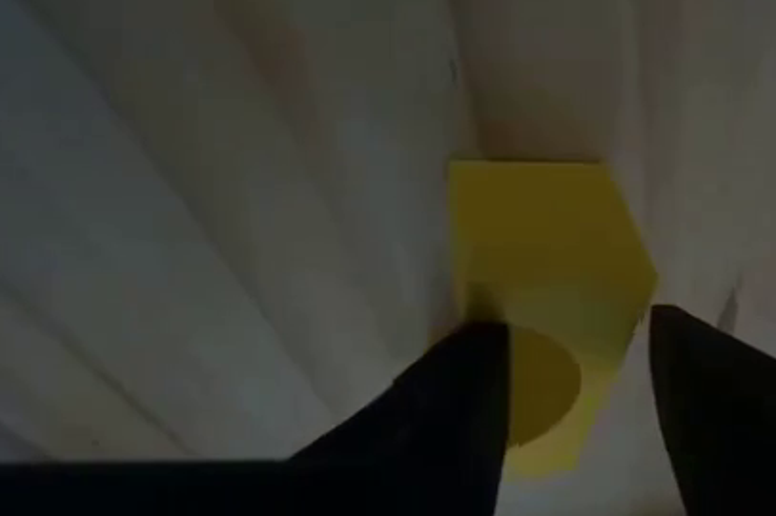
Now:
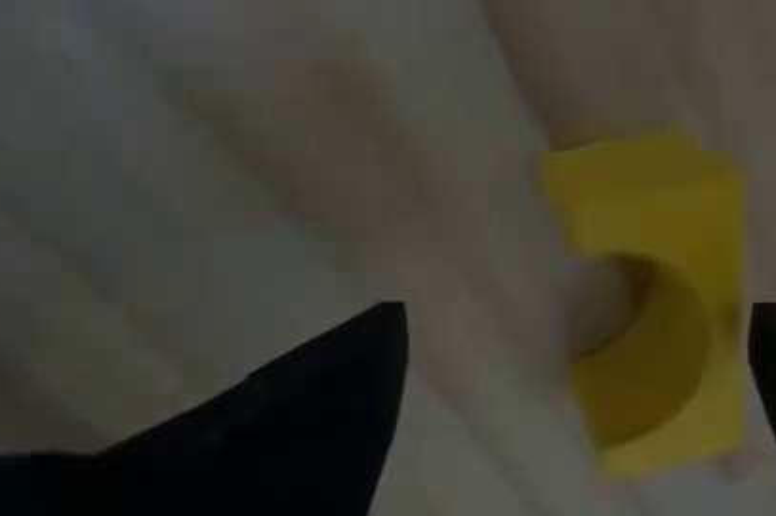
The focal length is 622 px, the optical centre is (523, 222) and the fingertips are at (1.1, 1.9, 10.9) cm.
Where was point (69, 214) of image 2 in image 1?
out of view
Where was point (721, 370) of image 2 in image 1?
[591, 393]
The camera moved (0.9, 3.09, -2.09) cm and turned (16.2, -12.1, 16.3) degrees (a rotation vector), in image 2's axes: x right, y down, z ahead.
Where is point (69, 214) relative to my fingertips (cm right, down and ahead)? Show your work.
Same point in image 1: out of view, so can't triangulate
Estimated depth ≈ 11.1 cm
Right of the camera = (x - centre x) · depth / focal length = (69 - 523) · 11.1 / 622 = -8.1 cm
Down from the camera = (y - centre y) · depth / focal length = (214 - 222) · 11.1 / 622 = -0.1 cm
Offset = (right, down, depth) - fingertips = (-8.1, -0.1, 11.1) - (1.1, 1.9, 10.9) = (-9.2, -2.0, 0.2) cm
Is that point where the fingertips would close? no
